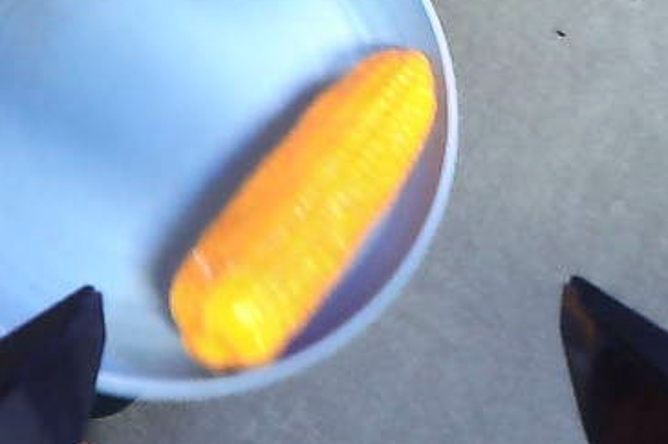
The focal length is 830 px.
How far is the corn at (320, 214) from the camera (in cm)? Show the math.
Real span ≈ 5.2 cm
Edge pixels: (254, 168), (363, 245)
Apparent span = √((363 - 254)² + (245 - 168)²) = 133 px
Depth = focal length × real span / apparent span = 830 × 5.2 / 133 = 32.5 cm
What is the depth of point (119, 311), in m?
0.32
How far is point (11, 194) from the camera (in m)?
0.32
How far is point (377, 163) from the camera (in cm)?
32.6
